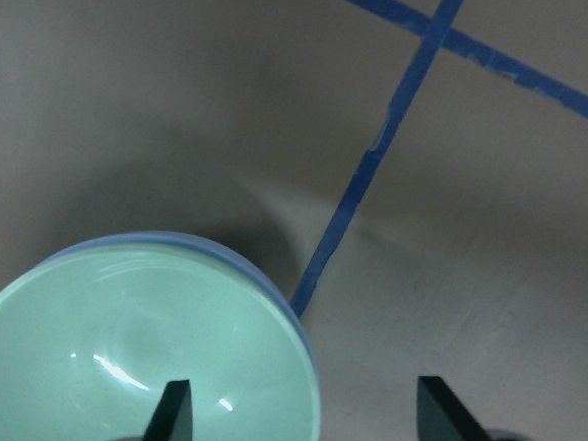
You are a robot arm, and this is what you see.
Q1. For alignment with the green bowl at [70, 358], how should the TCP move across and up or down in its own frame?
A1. left: 0.117 metres / down: 0.021 metres

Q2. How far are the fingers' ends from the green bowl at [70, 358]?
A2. 0.147 metres

